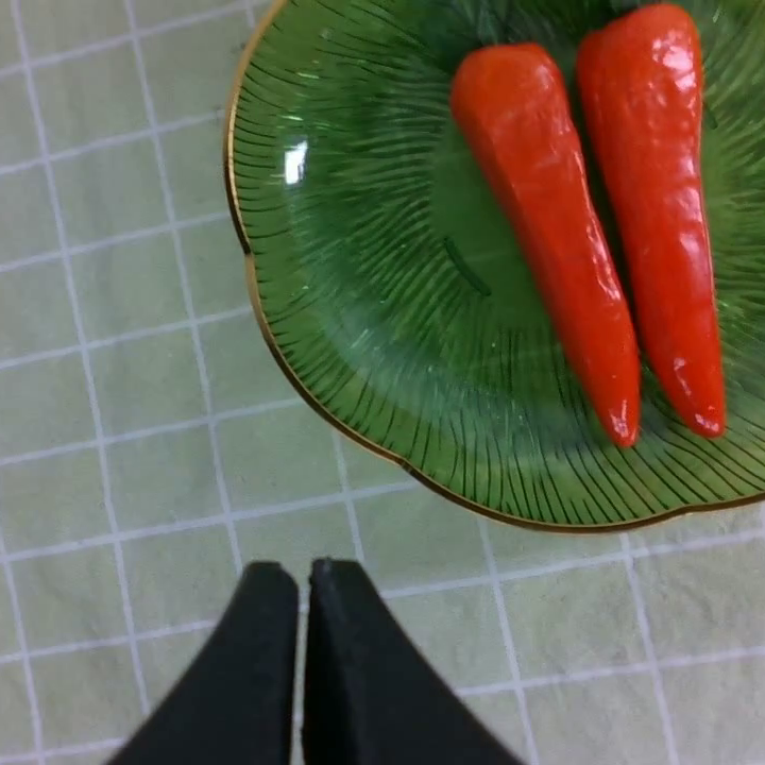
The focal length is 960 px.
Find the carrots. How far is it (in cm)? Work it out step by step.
Location: (551, 233)
Opposite edges: (492, 48), (616, 442)
Apparent size = sqrt((616 - 492)^2 + (442 - 48)^2) = 413 px
Physical size: about 14.1 cm
Distance = focal length * physical size / apparent size = 960 * 14.1 / 413 = 32.8 cm
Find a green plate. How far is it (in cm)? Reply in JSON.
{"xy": [360, 266], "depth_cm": 36.5}
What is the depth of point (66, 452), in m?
0.390
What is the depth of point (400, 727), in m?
0.079
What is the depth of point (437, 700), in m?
0.084
